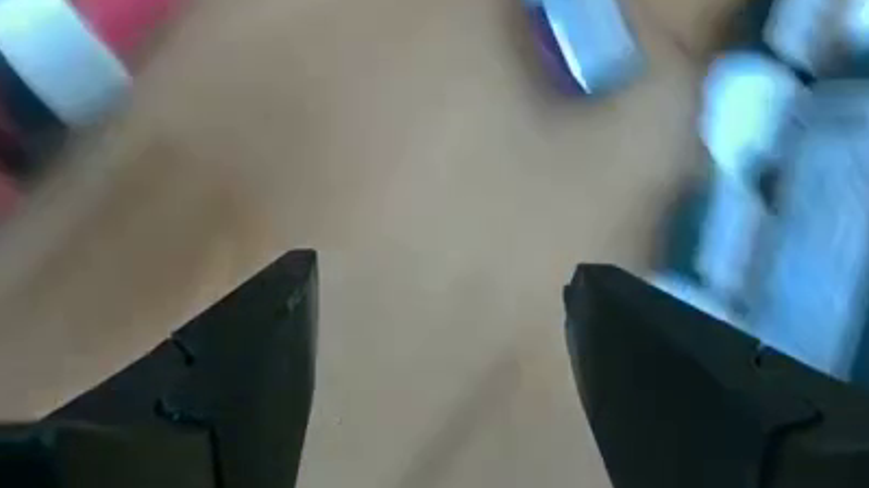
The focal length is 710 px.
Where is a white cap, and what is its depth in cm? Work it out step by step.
Pixel: (59, 57)
Edge pixels: (16, 73), (82, 20)
Size in pixels = √((82 − 16)² + (73 − 20)²) = 85 px
Real size ≈ 1.5 cm
Distance = focal length × real size / size in pixels = 710 × 1.5 / 85 = 12.5 cm
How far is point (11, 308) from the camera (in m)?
0.144
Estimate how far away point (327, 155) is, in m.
0.152
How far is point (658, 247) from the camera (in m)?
0.154
